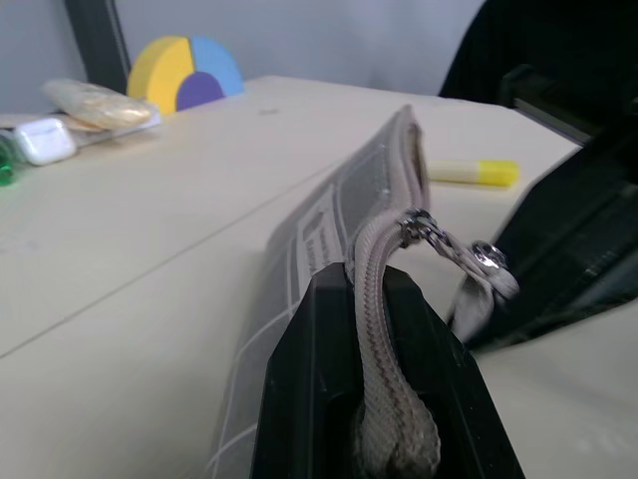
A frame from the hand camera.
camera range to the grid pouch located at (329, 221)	14.4cm.
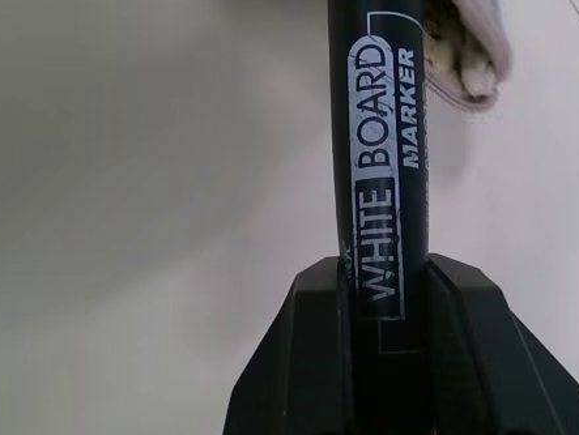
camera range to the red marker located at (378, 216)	8.6cm.
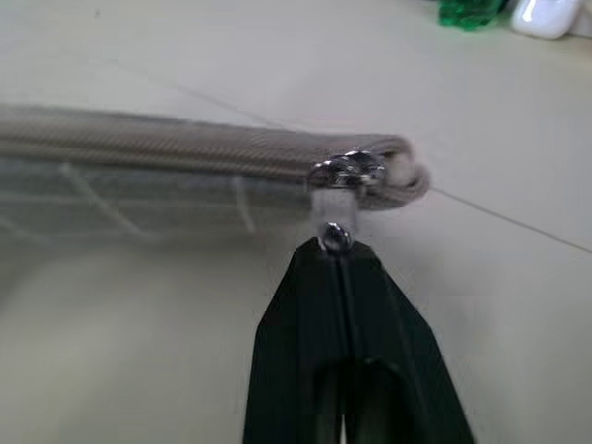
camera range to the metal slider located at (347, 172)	8.5cm.
